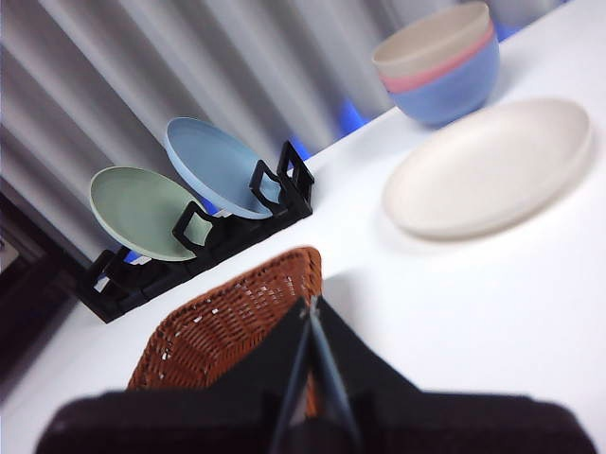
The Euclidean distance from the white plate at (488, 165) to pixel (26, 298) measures 85 cm.
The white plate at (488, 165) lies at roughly 44 cm from the camera.
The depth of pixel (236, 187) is 63 cm.
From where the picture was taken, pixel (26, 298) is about 83 cm away.
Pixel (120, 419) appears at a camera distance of 5 cm.
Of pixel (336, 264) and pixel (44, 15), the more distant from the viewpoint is pixel (44, 15).
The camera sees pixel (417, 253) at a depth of 40 cm.
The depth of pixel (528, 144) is 43 cm.
